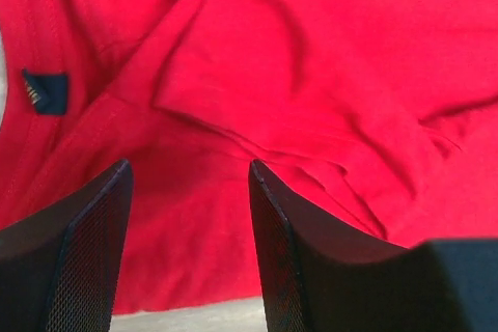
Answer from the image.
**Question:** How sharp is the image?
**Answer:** Somewhat soft and slightly blurry.

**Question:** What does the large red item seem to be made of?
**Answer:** It seems to be made of soft fabric.

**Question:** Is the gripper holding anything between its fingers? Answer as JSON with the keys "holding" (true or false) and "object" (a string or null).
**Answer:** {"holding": false, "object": null}

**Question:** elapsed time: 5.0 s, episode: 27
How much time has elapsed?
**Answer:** The elapsed time is 5.0 s.

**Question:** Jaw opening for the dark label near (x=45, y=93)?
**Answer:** 14 mm

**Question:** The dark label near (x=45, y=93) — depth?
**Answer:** 156 mm

